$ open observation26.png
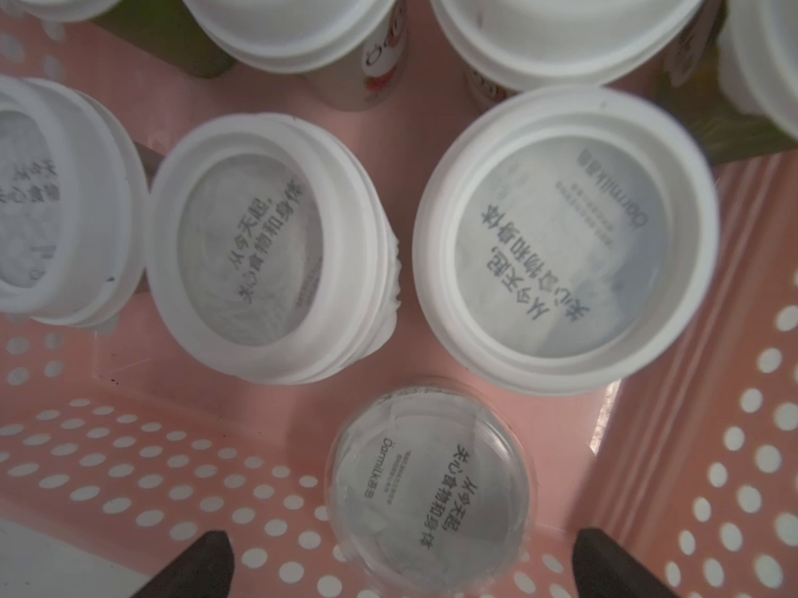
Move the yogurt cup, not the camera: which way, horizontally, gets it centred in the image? Left.
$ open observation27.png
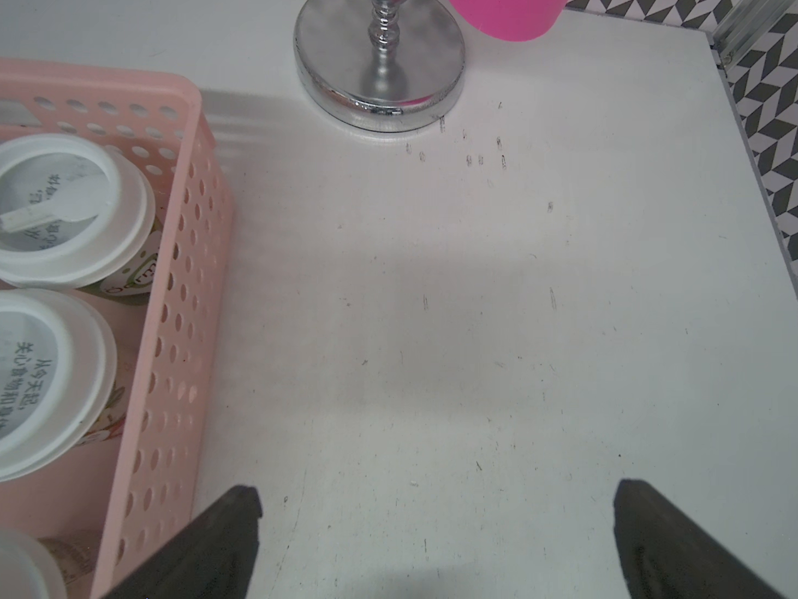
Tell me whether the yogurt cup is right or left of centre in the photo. Left.
